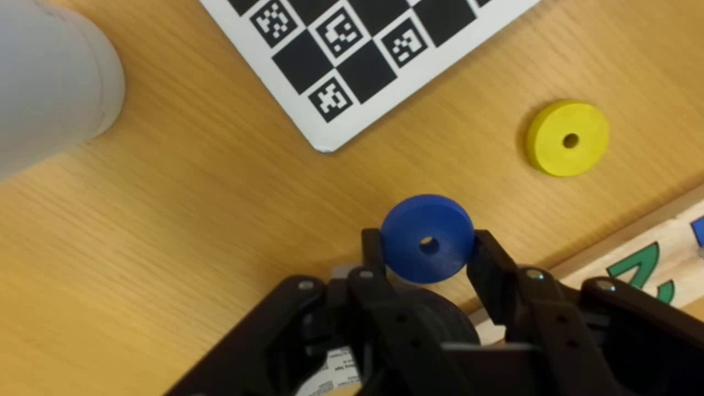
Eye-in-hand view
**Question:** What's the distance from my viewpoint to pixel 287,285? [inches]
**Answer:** Roughly 4.6 inches from the viewpoint.

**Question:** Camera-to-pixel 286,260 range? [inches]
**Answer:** Approximately 8.6 inches.

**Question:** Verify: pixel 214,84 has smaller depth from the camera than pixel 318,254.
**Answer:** yes

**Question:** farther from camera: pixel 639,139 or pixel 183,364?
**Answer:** Pixel 183,364 lies farther out.

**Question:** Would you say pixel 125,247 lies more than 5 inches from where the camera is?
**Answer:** yes

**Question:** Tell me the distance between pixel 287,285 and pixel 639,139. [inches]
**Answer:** My estimate is 7.4 inches.

